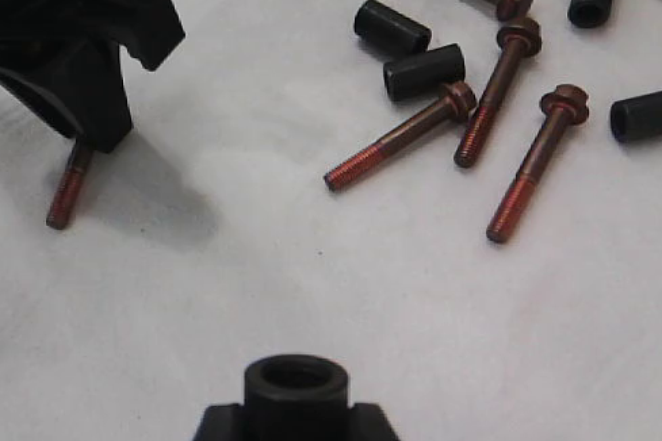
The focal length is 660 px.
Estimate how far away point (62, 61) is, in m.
0.249
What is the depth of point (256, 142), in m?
0.311
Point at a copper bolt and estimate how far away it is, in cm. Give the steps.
Pixel: (520, 42)
Endpoints: (456, 151), (531, 20)
Span in pixels = √((531 − 456)² + (151 − 20)²) = 151 px
Actual span ≈ 6.9 cm
Distance from the camera = focal length × actual span / span in pixels = 660 × 6.9 / 151 = 30.2 cm
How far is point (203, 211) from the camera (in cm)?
29.9
